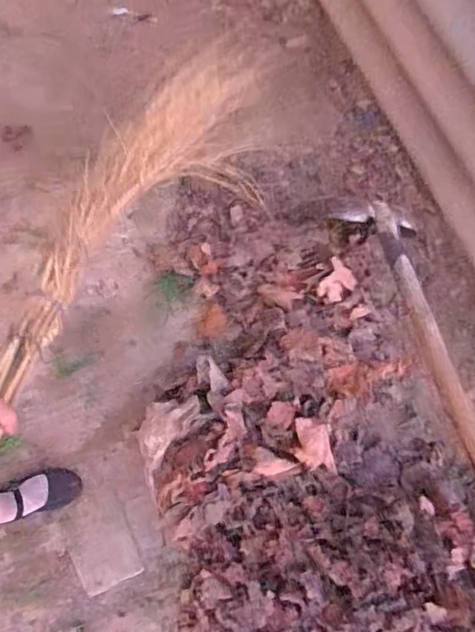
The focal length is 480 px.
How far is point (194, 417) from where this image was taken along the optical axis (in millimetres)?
963

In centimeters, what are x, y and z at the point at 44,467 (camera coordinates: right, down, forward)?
(-47.4, 37.7, 109.0)

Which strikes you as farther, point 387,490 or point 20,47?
point 20,47

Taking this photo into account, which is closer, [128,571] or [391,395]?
[128,571]

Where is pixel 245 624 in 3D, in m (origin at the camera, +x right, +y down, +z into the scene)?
(0.012, 0.541, 0.803)

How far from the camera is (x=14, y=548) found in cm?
102.0

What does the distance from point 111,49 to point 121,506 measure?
4.611ft

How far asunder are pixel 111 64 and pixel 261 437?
50.22 inches

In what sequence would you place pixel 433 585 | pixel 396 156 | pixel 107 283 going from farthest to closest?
pixel 396 156 > pixel 107 283 > pixel 433 585

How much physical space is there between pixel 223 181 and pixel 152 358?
50.7 centimetres

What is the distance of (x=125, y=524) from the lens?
1082 mm

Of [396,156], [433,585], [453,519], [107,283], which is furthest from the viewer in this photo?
[396,156]

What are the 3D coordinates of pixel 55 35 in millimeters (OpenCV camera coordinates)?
(-619, -929, 1602)

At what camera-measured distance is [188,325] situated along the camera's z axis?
126.6 cm

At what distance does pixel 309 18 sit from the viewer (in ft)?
5.444

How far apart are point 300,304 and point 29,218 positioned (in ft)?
2.464

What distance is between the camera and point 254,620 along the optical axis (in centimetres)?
79.6

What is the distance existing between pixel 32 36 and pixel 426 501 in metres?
1.780

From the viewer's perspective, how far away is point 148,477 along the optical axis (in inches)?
40.06

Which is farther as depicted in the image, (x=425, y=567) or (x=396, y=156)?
(x=396, y=156)

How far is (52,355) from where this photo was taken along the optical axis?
1192 millimetres

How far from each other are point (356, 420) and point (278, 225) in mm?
521

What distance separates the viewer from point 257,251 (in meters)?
1.251
